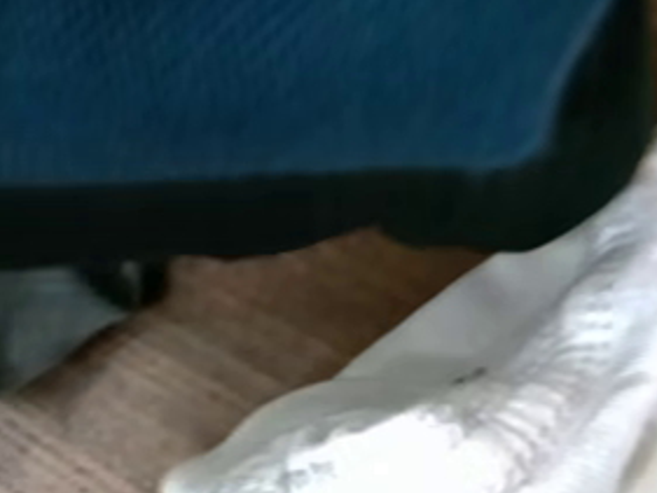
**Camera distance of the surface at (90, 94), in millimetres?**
The surface at (90, 94) sits about 56 millimetres away.

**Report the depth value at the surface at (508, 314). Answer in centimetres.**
Roughly 11.9 centimetres.

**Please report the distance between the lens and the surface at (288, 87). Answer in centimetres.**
The camera is 5.7 centimetres from the surface at (288, 87).

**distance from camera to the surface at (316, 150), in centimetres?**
Depth: 6.3 centimetres.

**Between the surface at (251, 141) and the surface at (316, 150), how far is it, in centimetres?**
My estimate is 0.6 centimetres.

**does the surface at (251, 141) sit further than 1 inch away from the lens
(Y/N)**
Y

